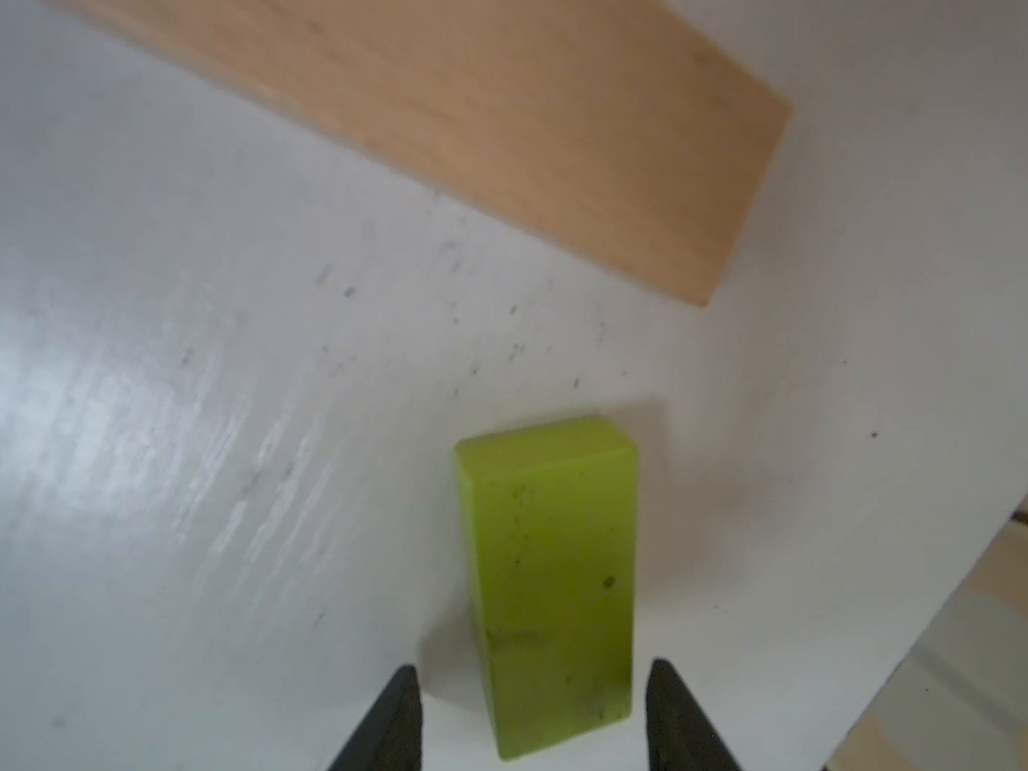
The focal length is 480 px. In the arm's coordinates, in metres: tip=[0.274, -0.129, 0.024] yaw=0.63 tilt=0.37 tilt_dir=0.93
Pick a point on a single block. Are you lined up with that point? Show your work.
Single block: pixel (549, 581)
Going straight down, the gripper lands at: (521, 698)
Error right in the image ≈ 0.003 m
Error up in the image ≈ 0.028 m
Image right, in the arm's axes = (cos(yaw), sin(yaw)) = (cos(0.63), sin(0.63)) = (0.808, 0.589)
Image up, in the arm's axes = (-sin(yaw), cos(yaw)) = (-0.589, 0.808)
Move = error right × image right + error up × image up = 0.003 × (0.808, 0.589) + 0.028 × (-0.589, 0.808) = (-0.014, 0.024) m
Target = tip + move = (0.274, -0.129) + (-0.014, 0.024) = (0.260, -0.105) m
Length of the move = √((-0.014)² + 0.024²) = 0.028 m
Lined up (within 0.02 m)? 0.028 ≥ 0.02, so no
